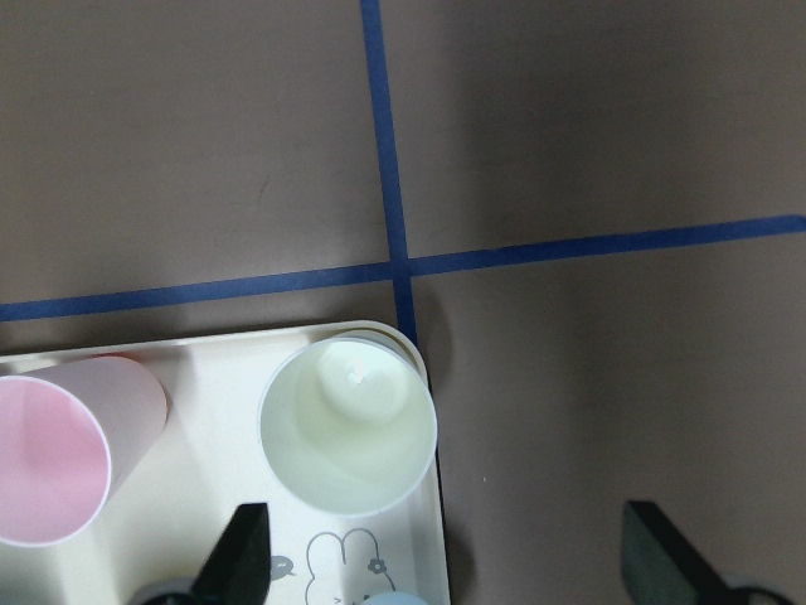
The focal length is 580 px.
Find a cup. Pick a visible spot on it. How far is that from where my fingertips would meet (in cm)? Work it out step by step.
Where the fingertips would meet: at (451, 514), depth ≈ 16.0 cm
Cup: at (63, 460), depth ≈ 30.0 cm
Ahead = object depth − fingertip depth = 30.0 − 16.0 = 14.0 cm
Right of the fingertips ≈ -18.9 cm
Down from the fingertips ≈ 2.3 cm
Straight-line distance = √(ahead² + right² + down²) = √(14.0² + (-18.9)² + 2.3²) = 23.6 cm
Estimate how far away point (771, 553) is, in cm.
34.0
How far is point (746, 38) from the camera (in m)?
0.303
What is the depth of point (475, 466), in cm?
33.6
